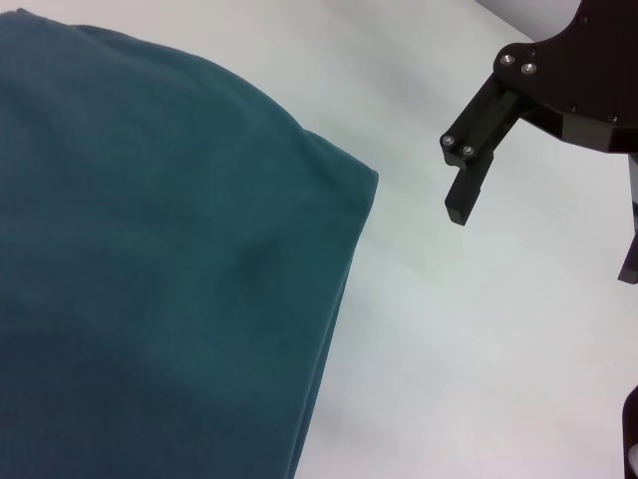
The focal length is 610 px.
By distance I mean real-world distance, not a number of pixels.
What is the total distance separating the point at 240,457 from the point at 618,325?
32.8cm

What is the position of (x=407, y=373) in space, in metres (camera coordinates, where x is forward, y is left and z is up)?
(0.335, -0.052, -0.072)

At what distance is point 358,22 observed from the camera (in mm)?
532

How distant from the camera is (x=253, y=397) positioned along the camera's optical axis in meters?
0.242

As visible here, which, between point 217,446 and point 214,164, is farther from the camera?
point 214,164

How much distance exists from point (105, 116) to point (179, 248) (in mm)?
79

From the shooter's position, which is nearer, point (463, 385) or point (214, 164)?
point (214, 164)

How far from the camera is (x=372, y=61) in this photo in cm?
50.5

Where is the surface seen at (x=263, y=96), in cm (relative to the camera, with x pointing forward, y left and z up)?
(33.3, 2.6, 8.0)

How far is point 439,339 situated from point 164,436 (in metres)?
0.190

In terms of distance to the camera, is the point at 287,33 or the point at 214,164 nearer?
the point at 214,164

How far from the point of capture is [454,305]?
381 mm

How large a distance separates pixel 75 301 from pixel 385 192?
23.8cm

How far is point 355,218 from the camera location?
329 millimetres

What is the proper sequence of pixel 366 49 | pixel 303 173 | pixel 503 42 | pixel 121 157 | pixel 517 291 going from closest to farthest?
pixel 121 157, pixel 303 173, pixel 517 291, pixel 366 49, pixel 503 42

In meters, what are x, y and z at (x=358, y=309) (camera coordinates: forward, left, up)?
(0.345, -0.026, -0.038)

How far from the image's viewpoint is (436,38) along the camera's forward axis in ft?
1.895

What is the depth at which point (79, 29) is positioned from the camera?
0.328m

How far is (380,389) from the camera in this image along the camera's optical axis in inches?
12.64

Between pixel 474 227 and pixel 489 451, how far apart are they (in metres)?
0.164

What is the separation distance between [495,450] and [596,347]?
134 mm

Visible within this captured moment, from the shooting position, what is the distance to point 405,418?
12.49 inches

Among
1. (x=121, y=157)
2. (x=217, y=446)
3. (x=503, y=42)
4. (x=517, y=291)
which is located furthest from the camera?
(x=503, y=42)
